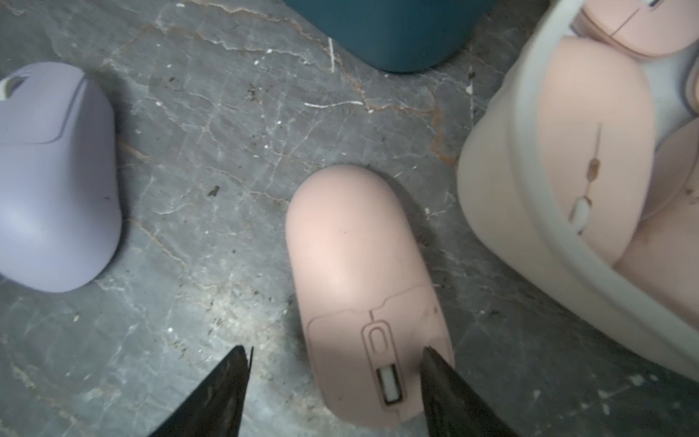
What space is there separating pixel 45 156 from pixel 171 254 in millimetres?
65

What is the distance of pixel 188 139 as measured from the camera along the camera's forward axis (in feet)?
0.453

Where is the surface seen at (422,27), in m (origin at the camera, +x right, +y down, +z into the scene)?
(0.034, -0.071, 0.097)

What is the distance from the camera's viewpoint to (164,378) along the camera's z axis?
0.126m

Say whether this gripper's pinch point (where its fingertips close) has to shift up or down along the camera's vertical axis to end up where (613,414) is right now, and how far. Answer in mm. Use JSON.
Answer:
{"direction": "down", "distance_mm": 36}

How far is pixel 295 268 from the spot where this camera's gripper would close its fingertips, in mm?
37

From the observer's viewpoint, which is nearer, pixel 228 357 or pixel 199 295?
pixel 228 357

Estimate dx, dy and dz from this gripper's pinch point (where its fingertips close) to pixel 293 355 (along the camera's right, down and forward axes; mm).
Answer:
(-22, 14, 29)

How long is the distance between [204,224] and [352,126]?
0.311 feet

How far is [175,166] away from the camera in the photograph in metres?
0.137

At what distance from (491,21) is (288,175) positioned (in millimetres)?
138

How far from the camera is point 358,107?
0.136 m

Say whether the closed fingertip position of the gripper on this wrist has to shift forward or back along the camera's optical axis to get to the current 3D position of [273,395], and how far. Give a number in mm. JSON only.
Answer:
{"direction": "forward", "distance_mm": 28}

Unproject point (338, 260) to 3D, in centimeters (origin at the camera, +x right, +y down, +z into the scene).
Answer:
(0.1, 1.5, 9.3)

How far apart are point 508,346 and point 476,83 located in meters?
0.128

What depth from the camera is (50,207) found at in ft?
0.361

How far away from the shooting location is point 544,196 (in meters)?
0.063

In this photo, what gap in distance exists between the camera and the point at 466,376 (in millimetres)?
120

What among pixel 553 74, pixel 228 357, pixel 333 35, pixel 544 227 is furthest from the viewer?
pixel 333 35

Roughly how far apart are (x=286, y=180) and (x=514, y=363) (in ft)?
0.471

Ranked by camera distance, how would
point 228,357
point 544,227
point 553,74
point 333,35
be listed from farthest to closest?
point 333,35, point 553,74, point 228,357, point 544,227

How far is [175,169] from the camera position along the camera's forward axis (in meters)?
0.137

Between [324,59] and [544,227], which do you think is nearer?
[544,227]

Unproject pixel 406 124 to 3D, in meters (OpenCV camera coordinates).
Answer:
(0.038, -0.048, 0.133)

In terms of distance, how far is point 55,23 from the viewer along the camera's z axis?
0.488ft

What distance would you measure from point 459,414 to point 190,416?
7.0cm
